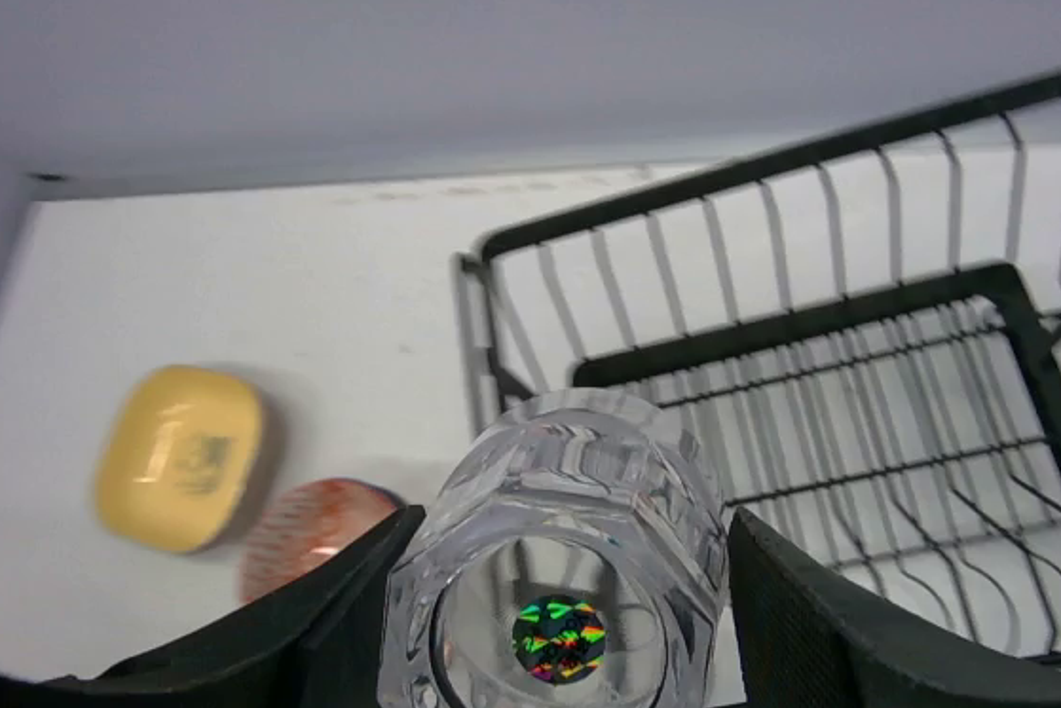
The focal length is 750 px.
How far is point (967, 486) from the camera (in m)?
0.46
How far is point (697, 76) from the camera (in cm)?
54.1
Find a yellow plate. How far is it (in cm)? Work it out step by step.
Location: (179, 456)
Edges: (147, 544), (211, 370)
Size in pixels = sqrt((211 - 147)^2 + (544 - 370)^2) = 185 px
True size: about 14.5 cm
Distance = focal length * true size / size in pixels = 750 * 14.5 / 185 = 58.8 cm
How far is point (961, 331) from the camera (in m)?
0.48
